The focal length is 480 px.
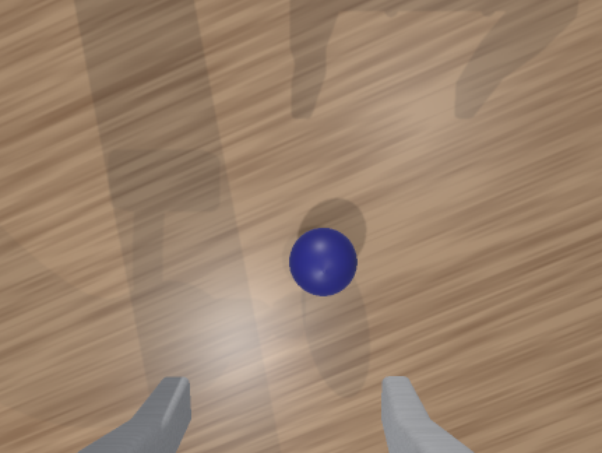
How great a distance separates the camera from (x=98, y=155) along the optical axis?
293 millimetres

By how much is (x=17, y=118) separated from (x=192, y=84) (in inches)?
4.17

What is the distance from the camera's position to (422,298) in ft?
0.992

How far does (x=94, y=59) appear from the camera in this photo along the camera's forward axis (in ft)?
0.931

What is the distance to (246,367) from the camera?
1.029 ft

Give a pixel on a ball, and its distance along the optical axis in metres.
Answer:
(323, 262), 0.260 metres

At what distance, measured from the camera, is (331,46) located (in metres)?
0.278

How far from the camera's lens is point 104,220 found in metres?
0.300

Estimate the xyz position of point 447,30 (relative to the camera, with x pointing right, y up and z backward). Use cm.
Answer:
(8.5, 11.3, -27.5)

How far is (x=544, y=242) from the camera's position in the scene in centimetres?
29.4

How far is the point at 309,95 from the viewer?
0.930ft

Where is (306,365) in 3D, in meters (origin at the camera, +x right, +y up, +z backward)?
(0.004, -0.091, -0.312)
